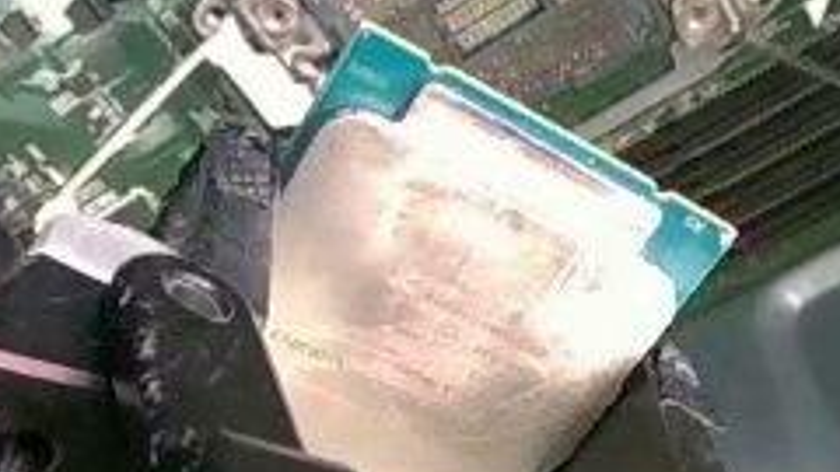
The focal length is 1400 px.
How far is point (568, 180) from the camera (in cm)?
13.7
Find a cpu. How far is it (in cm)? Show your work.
Position in the image: (477, 319)
Edges: (282, 190), (608, 407)
Apparent span = sqrt((608 - 282)**2 + (407 - 190)**2) = 392 px
Actual span ~ 4.2 cm
Distance from the camera = focal length * actual span / apparent span = 1400 * 4.2 / 392 = 15.0 cm
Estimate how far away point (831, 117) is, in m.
0.29
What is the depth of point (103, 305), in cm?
11.3
